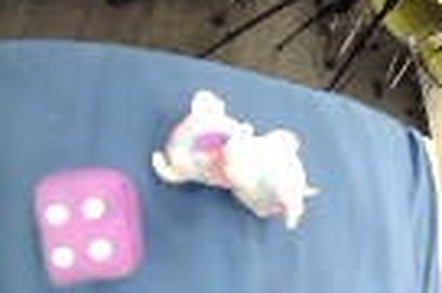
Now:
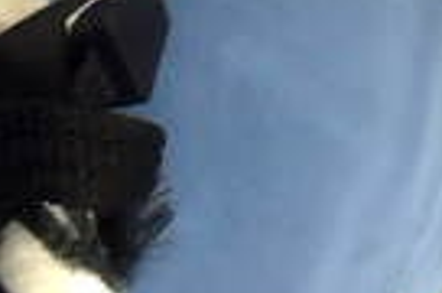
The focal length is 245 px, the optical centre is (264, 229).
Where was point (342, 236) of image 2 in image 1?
out of view
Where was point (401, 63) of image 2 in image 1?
out of view
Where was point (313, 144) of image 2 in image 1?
out of view
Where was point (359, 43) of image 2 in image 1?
out of view
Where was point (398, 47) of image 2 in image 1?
out of view
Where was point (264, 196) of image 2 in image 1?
out of view
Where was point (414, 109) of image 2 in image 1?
out of view
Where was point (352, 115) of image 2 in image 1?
out of view
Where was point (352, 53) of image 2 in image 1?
out of view
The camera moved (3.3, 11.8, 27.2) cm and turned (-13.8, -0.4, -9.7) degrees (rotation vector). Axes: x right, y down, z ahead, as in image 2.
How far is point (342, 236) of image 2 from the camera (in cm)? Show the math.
Match in image 1: out of view, so can't triangulate
Estimated depth ≈ 9.9 cm
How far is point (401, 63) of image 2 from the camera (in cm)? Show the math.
Match in image 1: out of view, so can't triangulate
Estimated depth ≈ 9.3 cm
